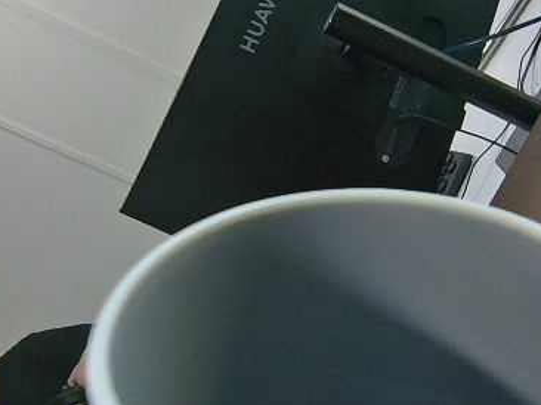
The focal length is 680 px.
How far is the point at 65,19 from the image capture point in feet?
8.218

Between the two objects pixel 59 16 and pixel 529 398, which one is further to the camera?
pixel 59 16

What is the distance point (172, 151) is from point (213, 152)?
1.72 inches

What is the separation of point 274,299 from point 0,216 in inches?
107.29

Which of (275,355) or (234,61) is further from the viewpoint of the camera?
(234,61)

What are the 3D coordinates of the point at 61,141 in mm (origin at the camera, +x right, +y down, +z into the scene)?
(-791, -234, 2609)

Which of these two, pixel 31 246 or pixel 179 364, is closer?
pixel 179 364

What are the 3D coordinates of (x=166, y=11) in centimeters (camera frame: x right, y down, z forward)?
(-38.6, -71.0, 251.1)

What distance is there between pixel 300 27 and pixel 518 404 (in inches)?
26.54

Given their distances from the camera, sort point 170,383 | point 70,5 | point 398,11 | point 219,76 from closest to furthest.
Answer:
1. point 170,383
2. point 219,76
3. point 398,11
4. point 70,5

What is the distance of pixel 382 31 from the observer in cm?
70.3

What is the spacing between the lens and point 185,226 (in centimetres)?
72.3

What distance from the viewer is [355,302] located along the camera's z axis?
0.476ft

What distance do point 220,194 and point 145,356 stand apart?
2.014 feet

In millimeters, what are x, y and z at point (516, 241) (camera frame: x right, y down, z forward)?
(45, 7, 125)

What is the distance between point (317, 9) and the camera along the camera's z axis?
77.2 cm

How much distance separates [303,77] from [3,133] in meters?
2.110

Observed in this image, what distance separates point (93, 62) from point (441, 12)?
1952 millimetres

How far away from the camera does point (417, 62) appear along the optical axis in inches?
28.00

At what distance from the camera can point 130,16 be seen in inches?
98.87

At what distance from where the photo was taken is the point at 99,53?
254.0 centimetres

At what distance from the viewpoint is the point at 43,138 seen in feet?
8.544

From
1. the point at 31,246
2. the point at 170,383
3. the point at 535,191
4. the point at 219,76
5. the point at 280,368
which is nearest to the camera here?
the point at 170,383
